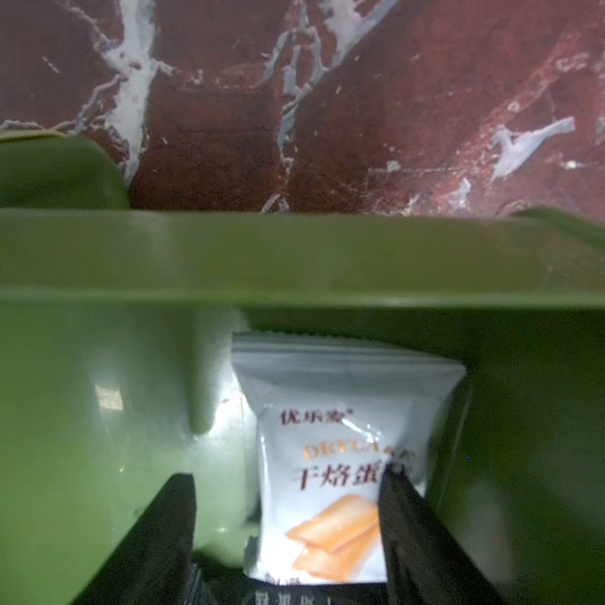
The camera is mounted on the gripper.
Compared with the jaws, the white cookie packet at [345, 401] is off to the right.
